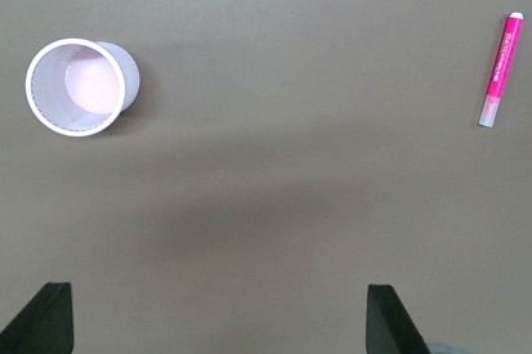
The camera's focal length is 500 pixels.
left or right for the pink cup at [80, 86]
left
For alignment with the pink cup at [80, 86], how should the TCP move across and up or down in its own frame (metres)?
0.178 m left / 0.051 m up
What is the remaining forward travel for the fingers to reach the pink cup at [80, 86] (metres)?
0.385 m
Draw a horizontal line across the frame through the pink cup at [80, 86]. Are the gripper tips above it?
no
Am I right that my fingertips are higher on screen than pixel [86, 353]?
yes
